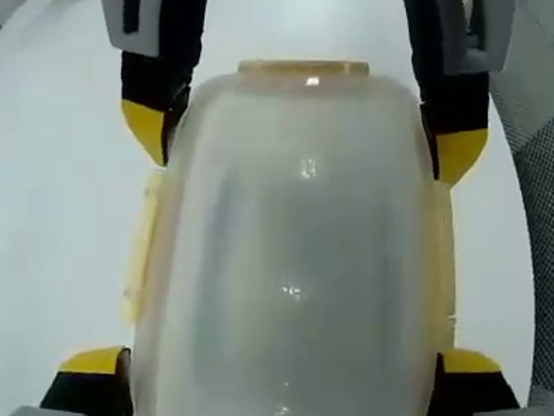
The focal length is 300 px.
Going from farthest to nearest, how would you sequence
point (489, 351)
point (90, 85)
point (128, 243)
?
point (90, 85) > point (128, 243) > point (489, 351)

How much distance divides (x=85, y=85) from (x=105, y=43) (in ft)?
0.253

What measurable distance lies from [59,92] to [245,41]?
0.759 ft

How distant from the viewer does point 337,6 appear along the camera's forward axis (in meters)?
0.253

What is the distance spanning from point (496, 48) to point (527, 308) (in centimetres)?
16.3

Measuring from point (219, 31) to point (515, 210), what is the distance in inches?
11.71

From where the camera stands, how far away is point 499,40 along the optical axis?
61 millimetres

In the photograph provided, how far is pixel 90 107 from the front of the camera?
240mm

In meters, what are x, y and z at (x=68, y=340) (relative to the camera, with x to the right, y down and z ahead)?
(-0.154, 0.095, 0.163)

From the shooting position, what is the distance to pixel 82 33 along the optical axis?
0.317 metres

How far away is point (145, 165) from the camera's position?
0.203m

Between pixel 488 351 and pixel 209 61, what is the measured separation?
30.4cm

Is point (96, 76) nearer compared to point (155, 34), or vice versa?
point (155, 34)

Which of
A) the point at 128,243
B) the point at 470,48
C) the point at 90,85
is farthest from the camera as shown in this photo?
the point at 90,85

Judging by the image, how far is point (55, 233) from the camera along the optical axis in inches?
7.69

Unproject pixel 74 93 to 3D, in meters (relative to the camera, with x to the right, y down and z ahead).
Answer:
(-0.226, -0.126, 0.257)

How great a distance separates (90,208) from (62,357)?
118mm

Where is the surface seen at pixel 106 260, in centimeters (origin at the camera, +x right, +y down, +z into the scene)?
(-11.9, 3.5, 18.1)

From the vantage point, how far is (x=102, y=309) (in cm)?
16.9

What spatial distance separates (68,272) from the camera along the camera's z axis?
181 millimetres

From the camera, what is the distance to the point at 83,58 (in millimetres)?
283

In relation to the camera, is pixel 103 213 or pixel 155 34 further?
pixel 103 213

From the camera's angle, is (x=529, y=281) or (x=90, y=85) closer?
(x=529, y=281)
